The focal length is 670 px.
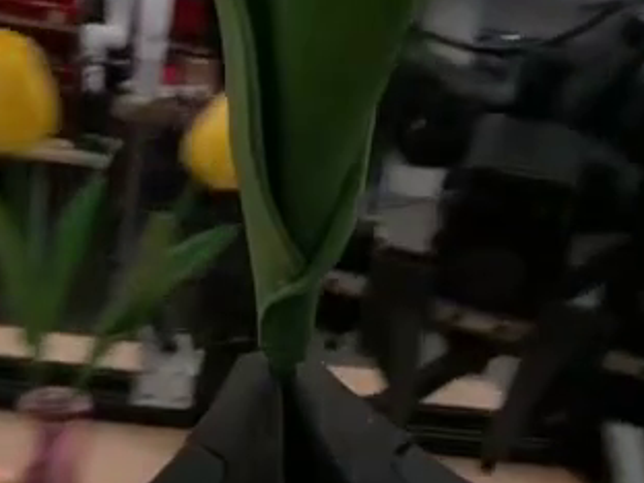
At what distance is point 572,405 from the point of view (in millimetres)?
302

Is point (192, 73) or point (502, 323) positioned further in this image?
point (192, 73)

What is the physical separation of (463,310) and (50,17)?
11.532 feet

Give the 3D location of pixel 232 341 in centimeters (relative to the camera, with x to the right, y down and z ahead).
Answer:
(-8.2, 9.0, 59.4)

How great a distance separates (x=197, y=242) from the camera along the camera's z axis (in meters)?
0.31

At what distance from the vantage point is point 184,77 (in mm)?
2512

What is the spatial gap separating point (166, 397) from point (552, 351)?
423mm

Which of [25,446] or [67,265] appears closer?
[67,265]

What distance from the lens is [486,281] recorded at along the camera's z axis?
315 mm

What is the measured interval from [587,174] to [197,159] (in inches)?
6.48

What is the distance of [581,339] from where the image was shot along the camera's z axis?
0.29 metres

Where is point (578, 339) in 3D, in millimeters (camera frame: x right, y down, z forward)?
(103, 40, 286)

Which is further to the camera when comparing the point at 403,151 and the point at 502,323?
the point at 403,151

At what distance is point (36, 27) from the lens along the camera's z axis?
3.26 meters

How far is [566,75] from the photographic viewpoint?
1.185 feet

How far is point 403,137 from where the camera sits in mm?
413

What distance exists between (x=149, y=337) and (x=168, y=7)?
73.78 inches

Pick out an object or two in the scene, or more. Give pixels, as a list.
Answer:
- green leaf (281, 314)
